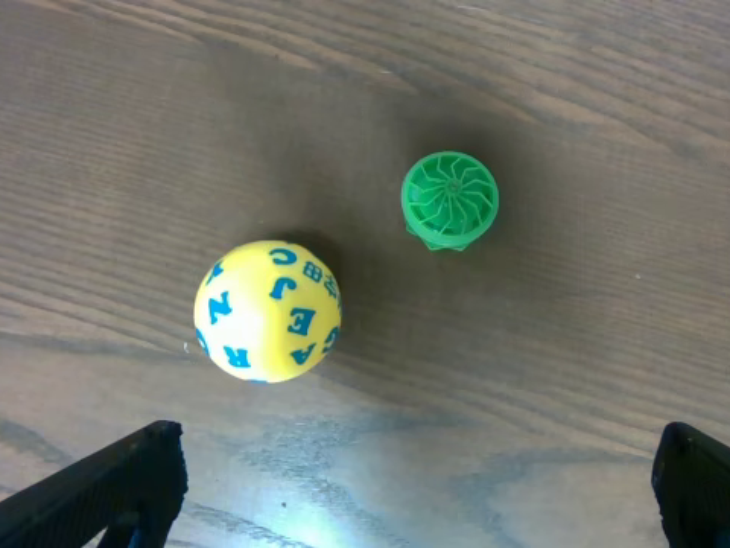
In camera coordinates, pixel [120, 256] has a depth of 0.280 m.
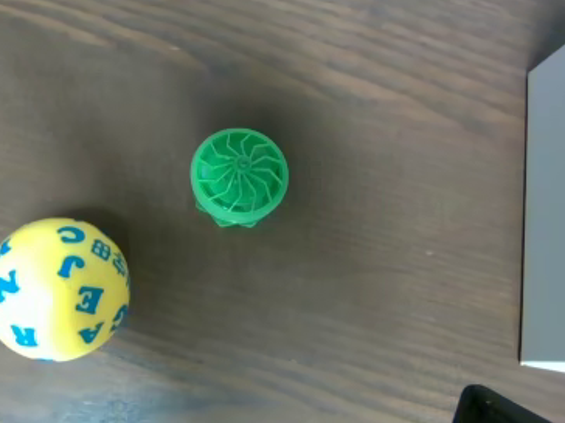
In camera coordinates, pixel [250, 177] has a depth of 0.263 m.
